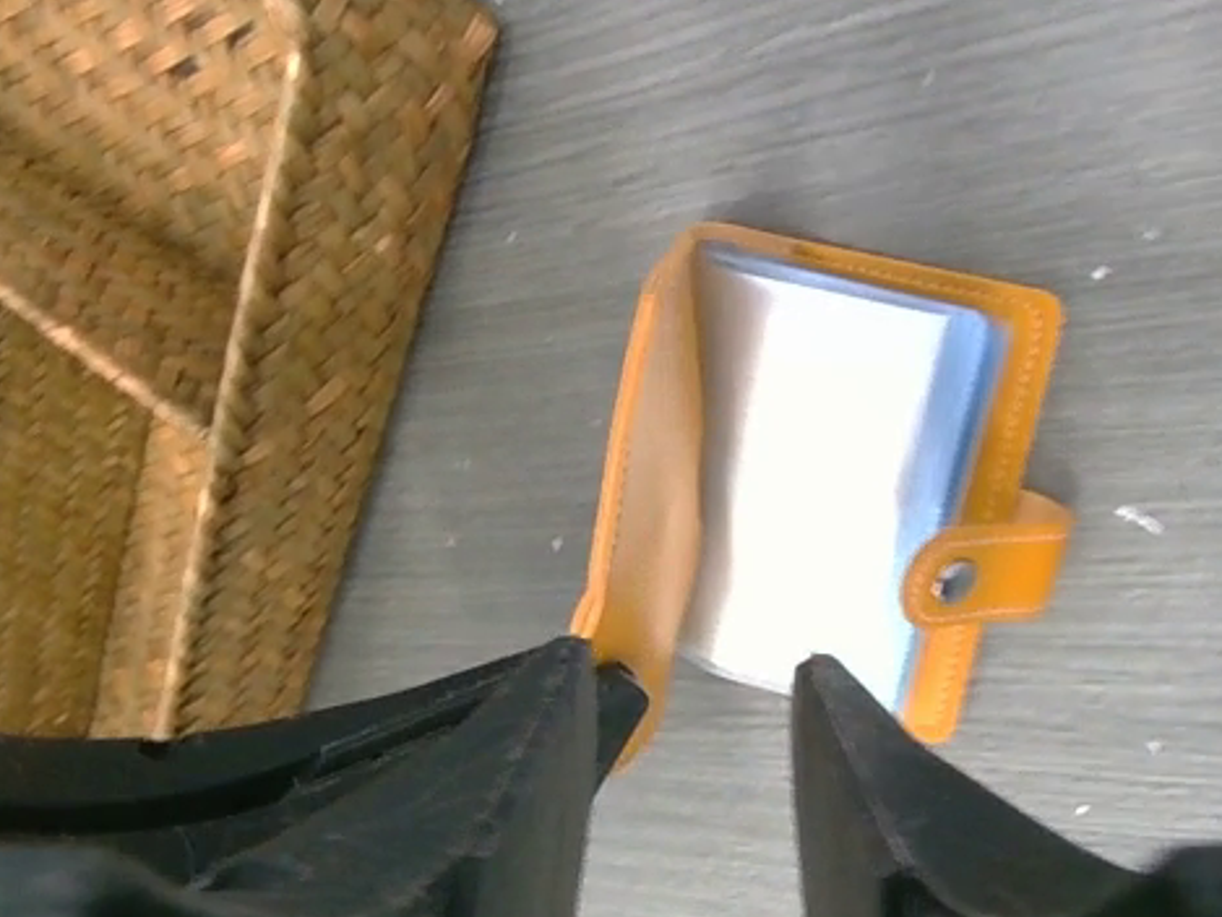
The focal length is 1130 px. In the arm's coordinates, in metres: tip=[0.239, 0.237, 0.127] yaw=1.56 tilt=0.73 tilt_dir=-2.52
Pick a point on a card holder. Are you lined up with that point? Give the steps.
Card holder: pixel (694, 485)
Spot straight below the gripper: (922, 498)
Gap right in the picture ≈ -0.049 m
Gap up in the picture ≈ -0.002 m
Picture right, in the arm's axes = (cos(yaw), sin(yaw)) = (cos(1.56), sin(1.56)) = (0.011, 1.000)
Picture up, in the arm's axes = (-sin(yaw), cos(yaw)) = (-1.000, 0.011)
Move = gap right × picture right + gap up × picture up = -0.049 × (0.011, 1.000) + (-0.002) × (-1.000, 0.011) = (0.001, -0.049) m
Goal = tip + move = (0.239, 0.237) + (0.001, -0.049) = (0.240, 0.188) m
Length of the move = √(0.001² + (-0.049)²) = 0.049 m
Lined up (within 0.02 m)? 0.049 ≥ 0.02, so no
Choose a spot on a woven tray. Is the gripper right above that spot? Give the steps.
Woven tray: pixel (118, 121)
Spot straight below the gripper: (922, 498)
Gap right in the picture ≈ -0.240 m
Gap up in the picture ≈ 0.078 m
Picture right, in the arm's axes = (cos(yaw), sin(yaw)) = (cos(1.56), sin(1.56)) = (0.011, 1.000)
Picture up, in the arm's axes = (-sin(yaw), cos(yaw)) = (-1.000, 0.011)
Move = gap right × picture right + gap up × picture up = -0.240 × (0.011, 1.000) + 0.078 × (-1.000, 0.011) = (-0.081, -0.239) m
Goal = tip + move = (0.239, 0.237) + (-0.081, -0.239) = (0.158, -0.002) m
Length of the move = √((-0.081)² + (-0.239)²) = 0.252 m
Lined up (within 0.02 m)? 0.252 ≥ 0.02, so no
